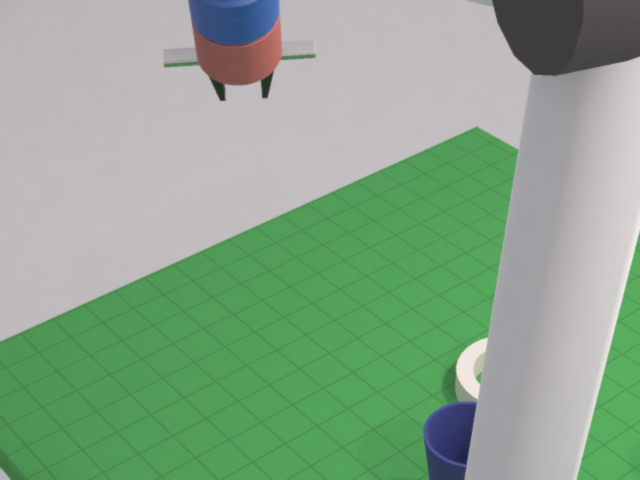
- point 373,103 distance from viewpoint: 3.48 metres
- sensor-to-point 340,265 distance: 1.42 metres
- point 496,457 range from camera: 0.68 metres
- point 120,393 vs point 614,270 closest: point 614,270
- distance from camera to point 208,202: 3.11 metres
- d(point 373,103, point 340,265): 2.10 metres
